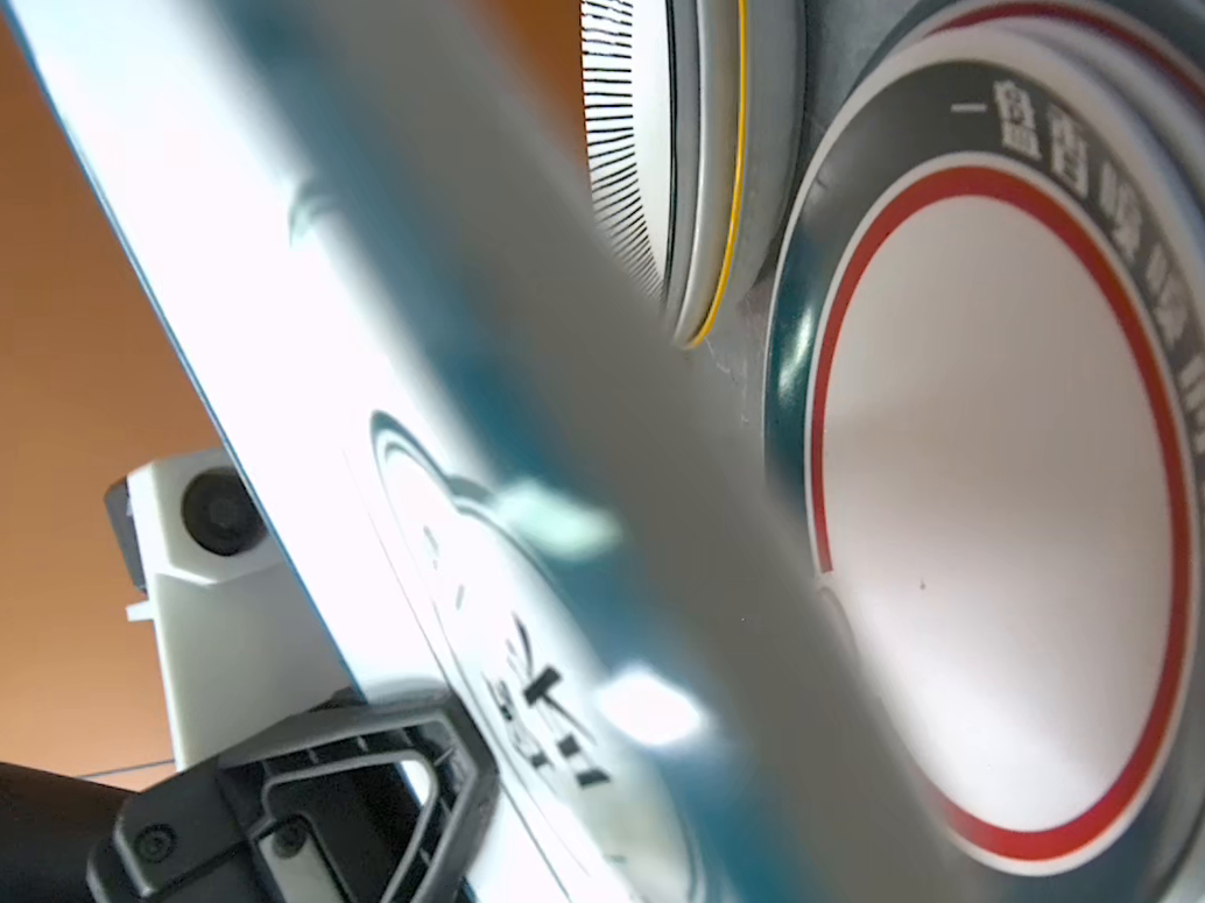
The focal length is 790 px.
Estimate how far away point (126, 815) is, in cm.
17.1
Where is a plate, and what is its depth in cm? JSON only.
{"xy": [1030, 488], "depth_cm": 15.2}
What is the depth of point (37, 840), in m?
0.23
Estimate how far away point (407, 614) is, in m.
0.14
